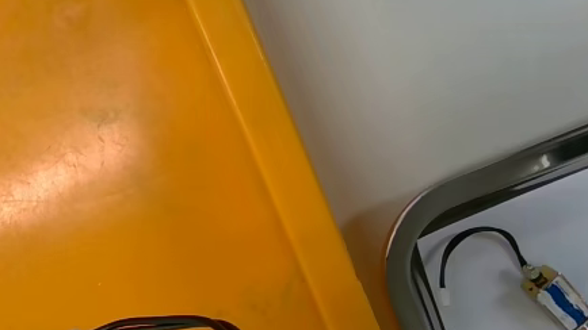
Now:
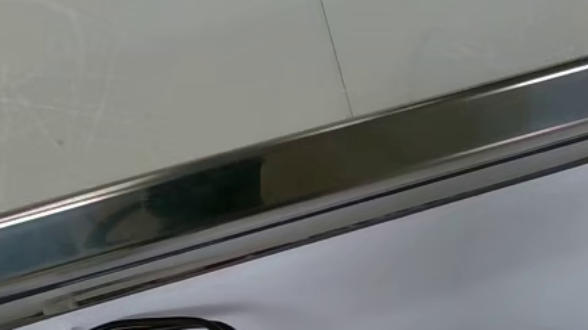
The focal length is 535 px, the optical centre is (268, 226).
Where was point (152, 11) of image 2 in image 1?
[565, 32]
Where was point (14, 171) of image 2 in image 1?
[499, 122]
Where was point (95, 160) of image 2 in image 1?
[538, 112]
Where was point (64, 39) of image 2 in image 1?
[523, 53]
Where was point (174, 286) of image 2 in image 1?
[580, 172]
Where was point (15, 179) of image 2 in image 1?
[500, 126]
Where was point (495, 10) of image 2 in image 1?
out of view
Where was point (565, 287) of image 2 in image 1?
out of view
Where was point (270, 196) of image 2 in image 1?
out of view
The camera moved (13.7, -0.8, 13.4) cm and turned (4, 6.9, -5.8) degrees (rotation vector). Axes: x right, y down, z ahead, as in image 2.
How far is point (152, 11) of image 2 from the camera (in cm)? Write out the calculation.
Match in image 1: (565, 32)
Lens distortion: small
Without the rotation = (565, 32) rotated by (-4, -6.9, 5.8) degrees = (495, 108)
Shift in x = 495 - 152 = 343 px
Pixels from centre = 495 - 268 = 227 px
Depth = (focal length × move right - pixels from centre × move ahead) / shift = (535 × 13.7 - 227 × 13.4) / 343 = (7329.5 - 3041.8) / 343 = 4287.7 / 343 = 12.5 cm
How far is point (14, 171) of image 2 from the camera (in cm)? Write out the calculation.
Match in image 1: (499, 122)
Lens distortion: small
Without the rotation = (499, 122) rotated by (-4, -6.9, 5.8) degrees = (431, 183)
Shift in x = 431 - 14 = 417 px
Pixels from centre = 431 - 268 = 163 px
Depth = (focal length × move right - pixels from centre × move ahead) / shift = (535 × 13.7 - 163 × 13.4) / 417 = (7329.5 - 2184.2) / 417 = 5145.3 / 417 = 12.3 cm
